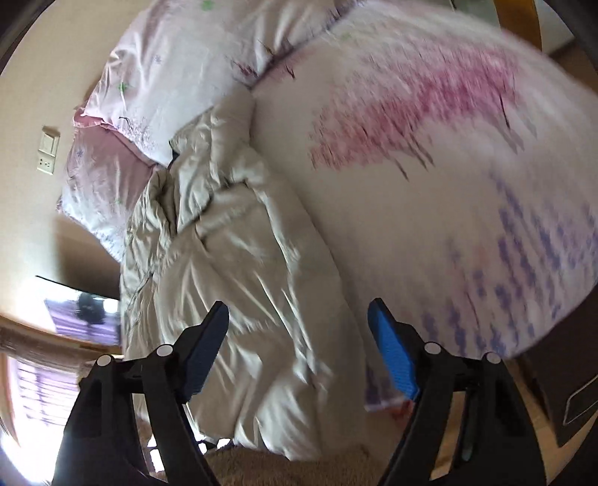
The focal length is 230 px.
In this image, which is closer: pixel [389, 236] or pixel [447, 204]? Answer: pixel [447, 204]
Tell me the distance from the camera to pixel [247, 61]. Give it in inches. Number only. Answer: 11.8
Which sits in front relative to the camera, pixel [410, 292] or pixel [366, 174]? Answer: pixel [410, 292]
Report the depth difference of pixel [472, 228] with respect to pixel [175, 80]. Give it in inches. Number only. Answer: -8.3
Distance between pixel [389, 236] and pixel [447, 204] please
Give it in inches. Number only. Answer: 1.6
